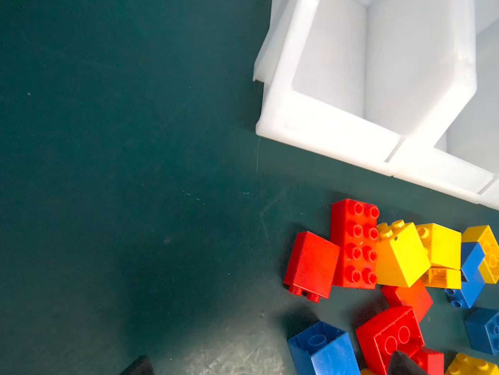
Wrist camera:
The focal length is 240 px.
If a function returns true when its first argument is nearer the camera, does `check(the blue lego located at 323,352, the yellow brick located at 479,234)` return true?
Yes.
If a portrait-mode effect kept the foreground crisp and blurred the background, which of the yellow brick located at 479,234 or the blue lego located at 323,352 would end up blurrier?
The yellow brick.
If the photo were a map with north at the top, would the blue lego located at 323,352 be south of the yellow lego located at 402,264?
Yes.
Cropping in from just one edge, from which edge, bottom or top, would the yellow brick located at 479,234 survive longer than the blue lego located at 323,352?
Bottom.
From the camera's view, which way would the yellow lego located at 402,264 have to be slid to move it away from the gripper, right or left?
Right.
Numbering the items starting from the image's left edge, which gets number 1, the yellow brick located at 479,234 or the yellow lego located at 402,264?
The yellow lego.
